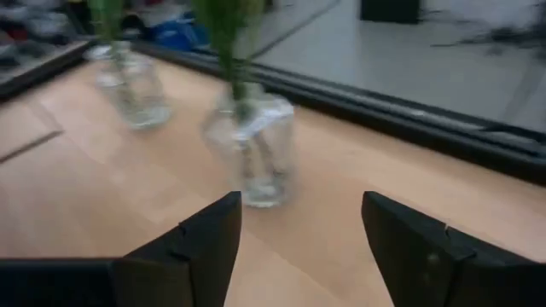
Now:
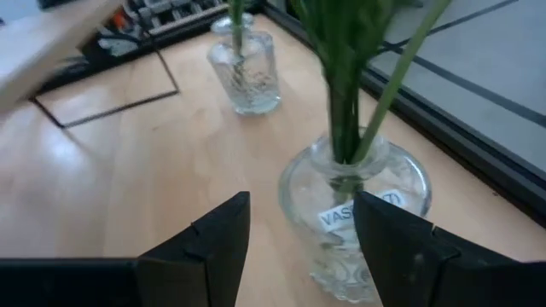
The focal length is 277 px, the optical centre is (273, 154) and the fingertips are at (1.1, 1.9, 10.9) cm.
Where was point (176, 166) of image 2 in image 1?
[91, 186]
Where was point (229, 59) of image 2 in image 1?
[115, 82]
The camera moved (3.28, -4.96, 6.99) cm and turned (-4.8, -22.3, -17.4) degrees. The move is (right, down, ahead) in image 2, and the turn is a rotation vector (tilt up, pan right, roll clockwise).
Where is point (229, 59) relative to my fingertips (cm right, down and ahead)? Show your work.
In image 1: (115, 82)
Lens distortion: small
Corrected for the turn = (115, 82) rotated by (4.8, 22.3, 17.4) degrees = (262, 41)
Parallax in x = 262 − 229 = 33 px
Pixels from centre = 262 − 273 = -11 px
Depth = (focal length × move right − pixels from centre × move ahead) / parallax = (277 × 3.28 − (-11) × 6.99) / 33 = (908.56 − (-76.89)) / 33 = 985.45 / 33 = 29.9 cm
Right of the camera = (x − centre x) × depth / focal length = (229 − 273) × 29.9 / 277 = -4.7 cm
Down from the camera = (y − centre y) × depth / focal length = (59 − 154) × 29.9 / 277 = -10.3 cm
From the fingertips = (right, down, depth) − fingertips = (-4.7, -10.3, 29.9) − (1.1, 1.9, 10.9) = (-5.8, -12.2, 19.0) cm
If I closed now, would that point be between the fingertips? no
